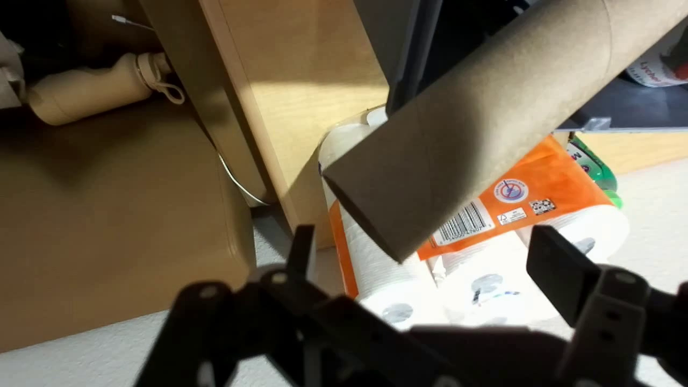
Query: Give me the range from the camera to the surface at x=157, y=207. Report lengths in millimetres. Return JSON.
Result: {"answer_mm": 709}
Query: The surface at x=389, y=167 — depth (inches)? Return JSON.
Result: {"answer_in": 5.6}
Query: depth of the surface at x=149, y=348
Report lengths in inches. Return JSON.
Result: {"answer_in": 28.7}
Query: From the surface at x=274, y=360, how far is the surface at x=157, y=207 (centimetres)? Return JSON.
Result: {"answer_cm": 67.6}
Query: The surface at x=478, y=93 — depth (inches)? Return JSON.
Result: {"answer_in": 5.7}
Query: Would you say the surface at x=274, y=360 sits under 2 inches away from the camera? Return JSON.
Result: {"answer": false}
